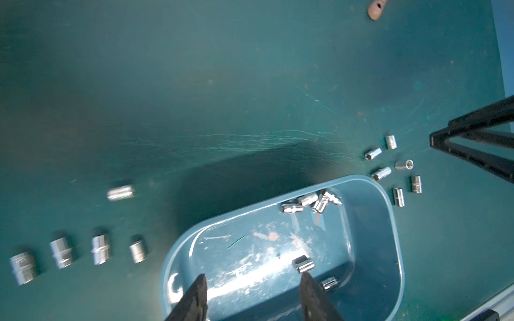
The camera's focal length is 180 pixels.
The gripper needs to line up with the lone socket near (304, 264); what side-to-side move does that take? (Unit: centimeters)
6.6 cm right, more or less.

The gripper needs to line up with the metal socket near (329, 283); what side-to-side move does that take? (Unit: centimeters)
10.2 cm right, more or less.

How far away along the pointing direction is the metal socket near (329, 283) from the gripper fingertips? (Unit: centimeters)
That'd be 8.8 cm.

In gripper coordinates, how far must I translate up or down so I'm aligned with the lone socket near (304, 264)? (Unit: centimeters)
The gripper should go 12.6 cm down.

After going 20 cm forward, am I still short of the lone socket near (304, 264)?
nope

